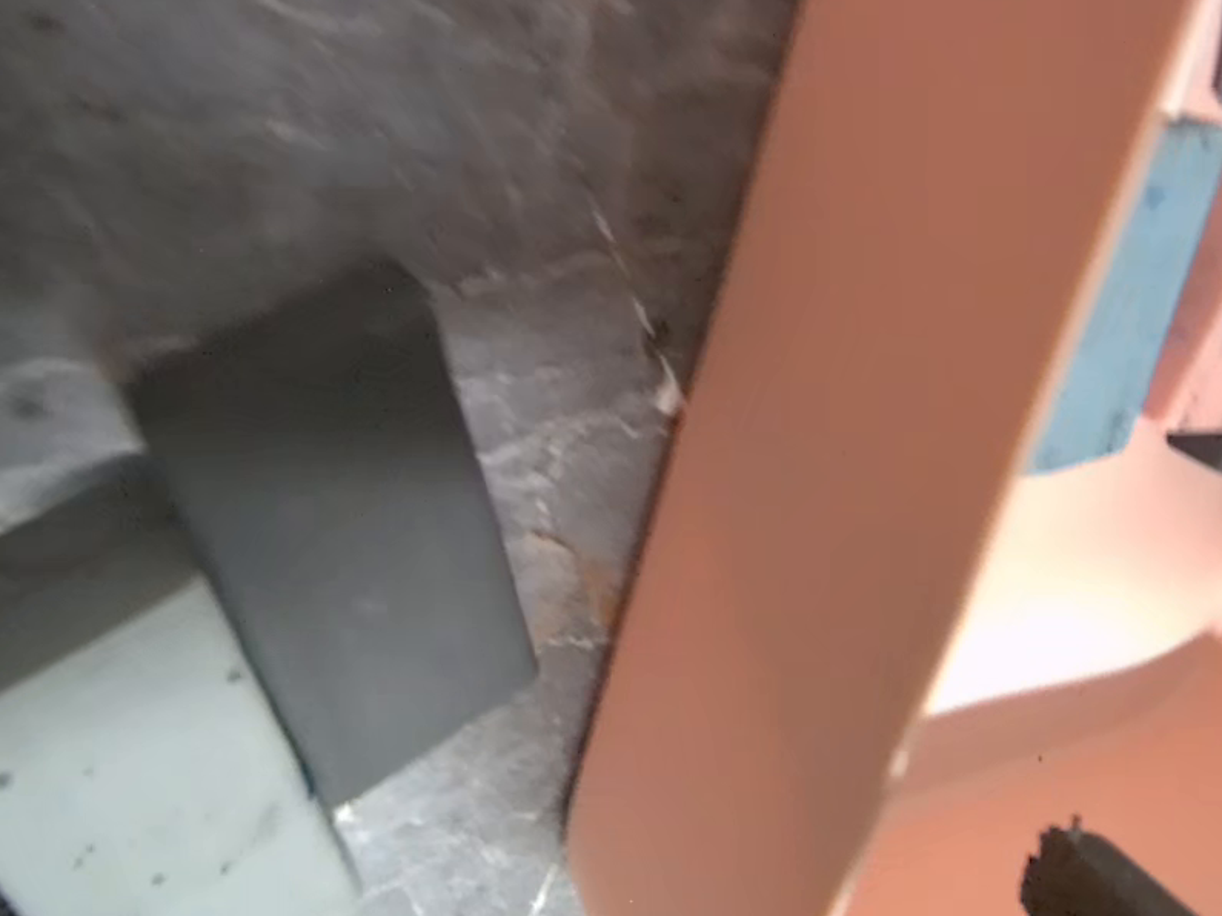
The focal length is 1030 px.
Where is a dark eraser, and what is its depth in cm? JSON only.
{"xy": [340, 517], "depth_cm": 8.6}
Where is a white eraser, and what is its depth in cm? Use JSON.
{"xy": [159, 819], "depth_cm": 8.6}
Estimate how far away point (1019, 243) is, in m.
0.075
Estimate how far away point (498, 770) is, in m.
0.122
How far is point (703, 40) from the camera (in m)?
0.099
